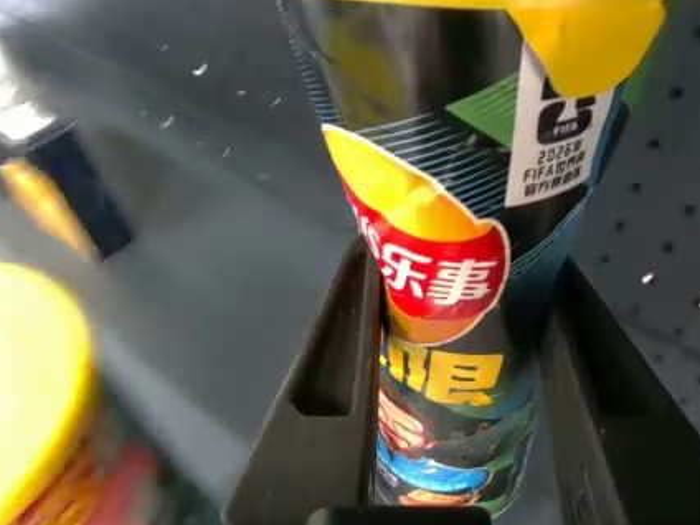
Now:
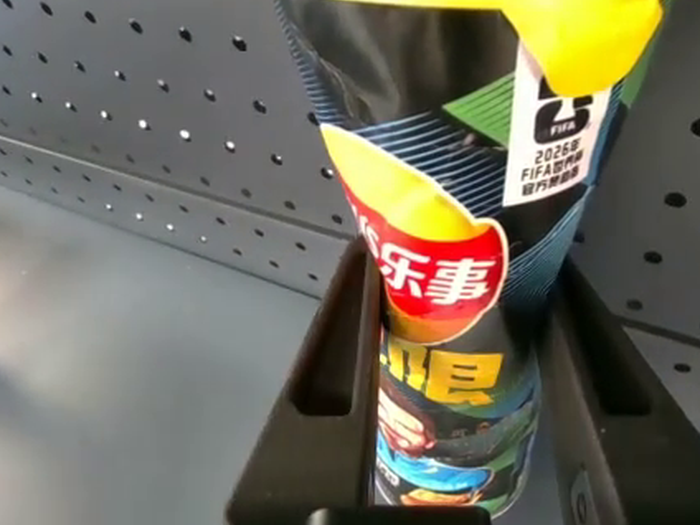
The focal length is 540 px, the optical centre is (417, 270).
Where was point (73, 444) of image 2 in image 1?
[200, 318]
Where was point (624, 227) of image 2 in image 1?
[599, 238]
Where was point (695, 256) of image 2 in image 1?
[638, 264]
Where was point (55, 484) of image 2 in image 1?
[188, 341]
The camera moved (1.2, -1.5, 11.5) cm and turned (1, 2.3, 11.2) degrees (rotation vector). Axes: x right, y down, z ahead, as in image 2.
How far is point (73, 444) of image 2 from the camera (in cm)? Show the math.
Same point in image 1: (200, 318)
Lens distortion: small
Without the rotation = (200, 318) rotated by (-1, -2.3, -11.2) degrees = (189, 373)
Shift in x = 189 - 73 = 116 px
Pixels from centre = 189 - 417 = -228 px
Depth = (focal length * move right - pixels from centre * move ahead) / shift = (540 * 1.2 - (-228) * 11.5) / 116 = (648 - (-2622)) / 116 = 3270 / 116 = 28.2 cm
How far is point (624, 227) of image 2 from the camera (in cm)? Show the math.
Same point in image 1: (599, 238)
Lens distortion: small
Without the rotation = (599, 238) rotated by (-1, -2.3, -11.2) degrees = (566, 216)
Shift in x = 566 - 624 = -58 px
Pixels from centre = 566 - 417 = 149 px
Depth = (focal length * move right - pixels from centre * move ahead) / shift = (540 * 1.2 - 149 * 11.5) / (-58) = (648 - 1713.5) / (-58) = -1065.5 / (-58) = 18.4 cm
